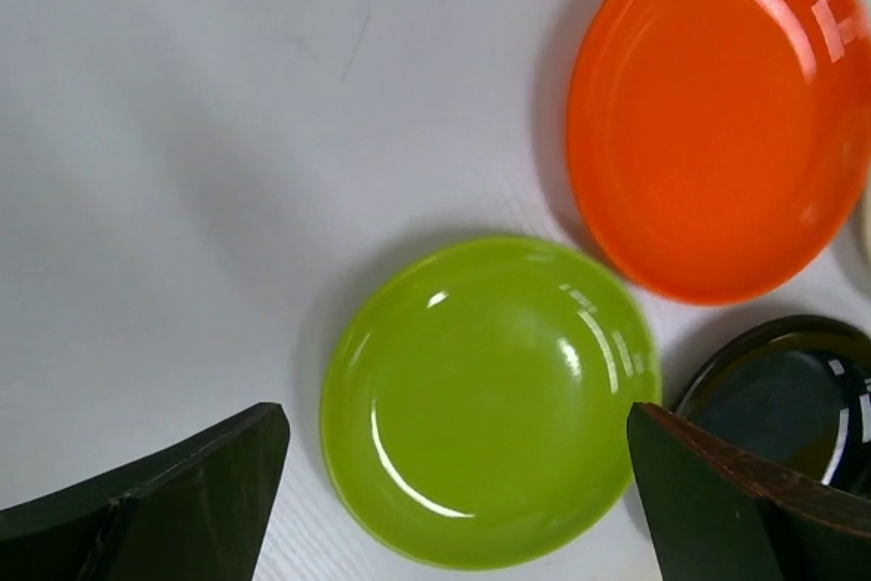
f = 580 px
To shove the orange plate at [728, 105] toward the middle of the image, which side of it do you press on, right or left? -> right
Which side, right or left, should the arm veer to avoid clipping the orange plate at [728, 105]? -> left
